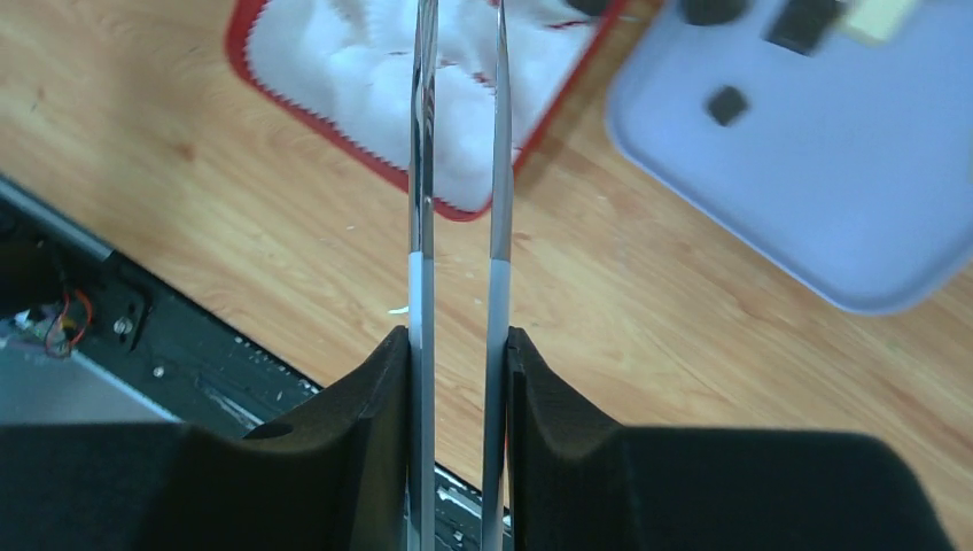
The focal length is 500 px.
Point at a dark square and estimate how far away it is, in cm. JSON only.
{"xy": [728, 106], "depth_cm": 28.1}
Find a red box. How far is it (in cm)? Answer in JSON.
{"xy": [376, 167], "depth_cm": 29.7}
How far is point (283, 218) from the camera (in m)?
0.38
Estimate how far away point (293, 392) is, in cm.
42.7
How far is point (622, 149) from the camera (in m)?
0.30
